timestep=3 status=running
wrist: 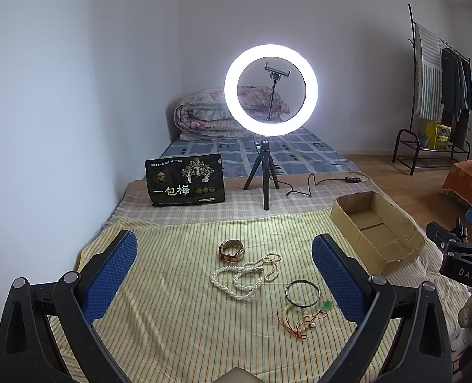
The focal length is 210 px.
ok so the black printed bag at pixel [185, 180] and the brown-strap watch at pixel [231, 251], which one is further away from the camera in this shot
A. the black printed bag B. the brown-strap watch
A

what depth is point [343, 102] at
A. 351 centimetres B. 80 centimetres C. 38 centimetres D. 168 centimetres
D

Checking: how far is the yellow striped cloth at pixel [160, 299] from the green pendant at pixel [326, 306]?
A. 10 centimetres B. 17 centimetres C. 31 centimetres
C

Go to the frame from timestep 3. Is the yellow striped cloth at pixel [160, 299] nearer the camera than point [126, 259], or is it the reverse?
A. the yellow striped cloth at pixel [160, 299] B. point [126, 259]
B

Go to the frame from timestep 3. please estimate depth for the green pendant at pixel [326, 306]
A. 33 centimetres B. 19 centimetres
A

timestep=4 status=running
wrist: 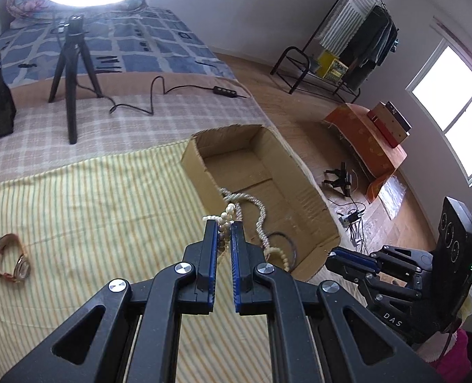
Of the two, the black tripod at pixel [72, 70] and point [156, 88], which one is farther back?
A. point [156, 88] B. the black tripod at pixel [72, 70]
A

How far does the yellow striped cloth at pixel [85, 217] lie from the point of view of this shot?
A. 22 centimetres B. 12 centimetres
A

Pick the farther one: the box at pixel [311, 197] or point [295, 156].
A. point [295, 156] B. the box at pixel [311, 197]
A

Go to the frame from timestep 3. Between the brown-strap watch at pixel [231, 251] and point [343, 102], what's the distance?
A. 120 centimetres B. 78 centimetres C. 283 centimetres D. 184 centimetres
D

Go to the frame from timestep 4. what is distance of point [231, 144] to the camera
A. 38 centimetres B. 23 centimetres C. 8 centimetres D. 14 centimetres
A

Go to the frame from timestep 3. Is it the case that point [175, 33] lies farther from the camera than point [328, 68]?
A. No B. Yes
A

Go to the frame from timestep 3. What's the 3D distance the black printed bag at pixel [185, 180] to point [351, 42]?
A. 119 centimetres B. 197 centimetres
B

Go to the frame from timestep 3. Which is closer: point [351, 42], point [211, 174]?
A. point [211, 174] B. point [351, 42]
A

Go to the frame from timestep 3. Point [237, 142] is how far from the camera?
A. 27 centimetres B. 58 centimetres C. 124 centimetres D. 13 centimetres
C

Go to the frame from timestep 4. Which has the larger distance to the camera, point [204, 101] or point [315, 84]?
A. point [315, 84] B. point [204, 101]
A

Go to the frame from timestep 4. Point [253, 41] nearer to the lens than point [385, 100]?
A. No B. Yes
B

